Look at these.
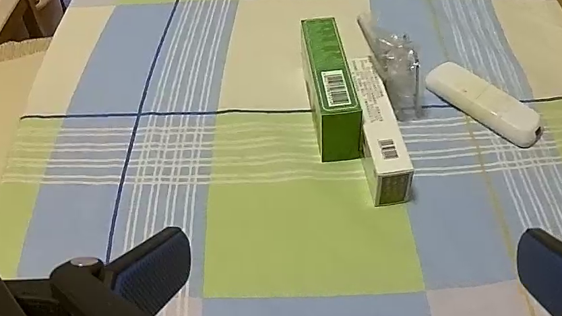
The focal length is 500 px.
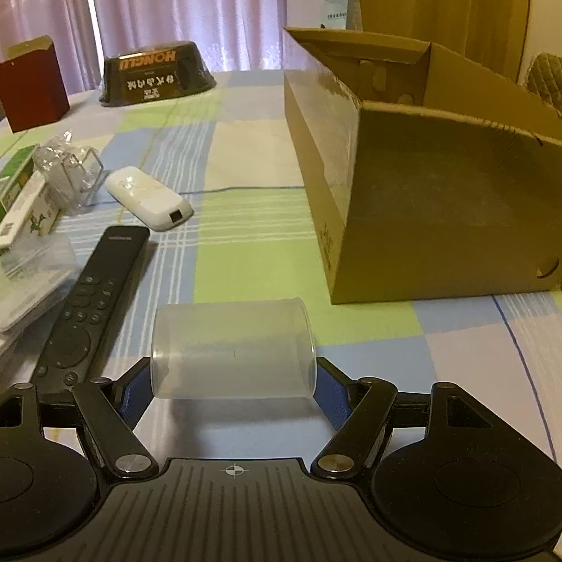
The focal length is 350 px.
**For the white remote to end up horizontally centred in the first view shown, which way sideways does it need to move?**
left

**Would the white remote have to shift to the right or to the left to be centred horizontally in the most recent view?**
right

